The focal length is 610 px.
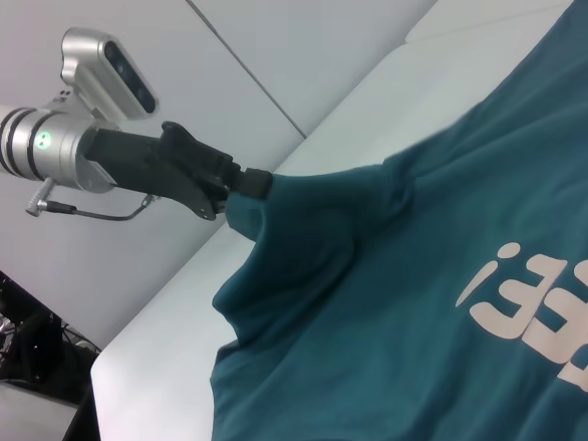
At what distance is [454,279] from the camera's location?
0.374m

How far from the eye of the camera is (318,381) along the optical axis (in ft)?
1.284

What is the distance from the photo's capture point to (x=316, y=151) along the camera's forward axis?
79.3 centimetres

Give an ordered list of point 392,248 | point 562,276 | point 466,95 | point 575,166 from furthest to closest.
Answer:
point 466,95 > point 392,248 > point 575,166 > point 562,276

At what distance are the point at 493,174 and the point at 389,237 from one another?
8.6 cm

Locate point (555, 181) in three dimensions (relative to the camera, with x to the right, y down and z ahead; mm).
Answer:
(162, -24, 379)

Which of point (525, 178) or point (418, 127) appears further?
point (418, 127)

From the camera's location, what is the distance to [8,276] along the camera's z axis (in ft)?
2.486

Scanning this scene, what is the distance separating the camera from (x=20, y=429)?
1569 millimetres

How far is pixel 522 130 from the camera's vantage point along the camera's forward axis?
440mm

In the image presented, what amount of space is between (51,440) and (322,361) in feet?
4.709

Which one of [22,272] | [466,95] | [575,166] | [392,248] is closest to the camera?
[575,166]

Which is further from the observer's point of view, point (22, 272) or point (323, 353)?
point (22, 272)

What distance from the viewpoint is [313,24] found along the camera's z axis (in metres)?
0.866

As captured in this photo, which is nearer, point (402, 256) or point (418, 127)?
point (402, 256)

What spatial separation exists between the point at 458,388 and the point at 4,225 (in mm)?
622

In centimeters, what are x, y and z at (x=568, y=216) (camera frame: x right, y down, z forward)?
(15.5, -0.2, 34.6)

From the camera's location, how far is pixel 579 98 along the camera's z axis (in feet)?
1.415

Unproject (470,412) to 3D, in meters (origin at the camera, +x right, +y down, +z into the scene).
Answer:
(0.084, 0.092, 0.293)

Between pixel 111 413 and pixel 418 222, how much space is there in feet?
1.289

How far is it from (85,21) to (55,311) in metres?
0.366

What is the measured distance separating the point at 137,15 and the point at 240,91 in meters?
0.161

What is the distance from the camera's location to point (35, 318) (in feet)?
5.617
